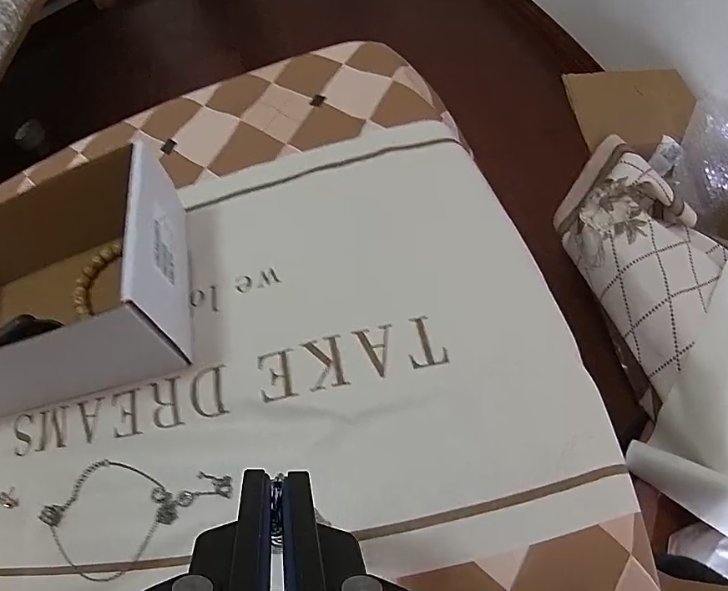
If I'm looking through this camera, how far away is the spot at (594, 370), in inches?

About 27 inches.

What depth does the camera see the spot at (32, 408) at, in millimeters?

The spot at (32, 408) sits about 270 millimeters away.

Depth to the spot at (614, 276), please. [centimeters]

I'd estimate 56 centimeters.

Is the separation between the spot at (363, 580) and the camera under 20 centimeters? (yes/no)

yes

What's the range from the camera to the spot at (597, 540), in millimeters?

Maybe 198 millimeters.

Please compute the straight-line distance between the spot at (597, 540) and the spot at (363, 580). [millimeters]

Roughly 173 millimeters in a straight line.

